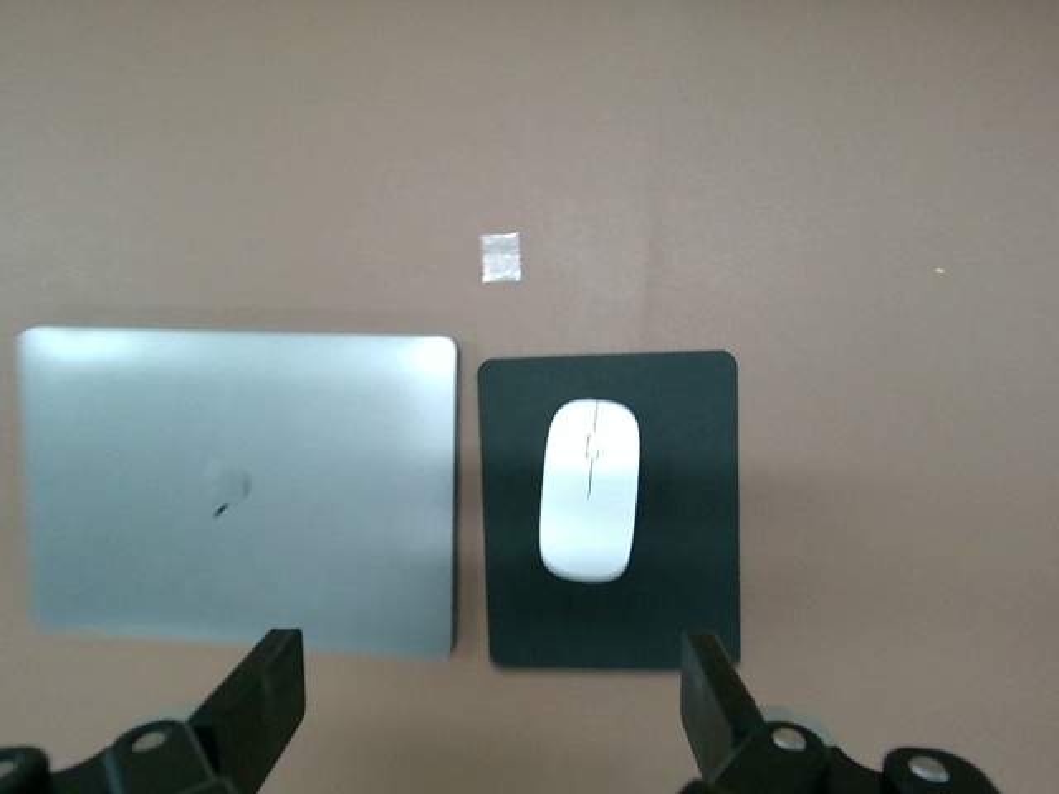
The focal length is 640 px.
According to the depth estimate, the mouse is 40.4 cm from the camera.
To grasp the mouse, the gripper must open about 6.0 cm.
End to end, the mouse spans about 11.6 cm.
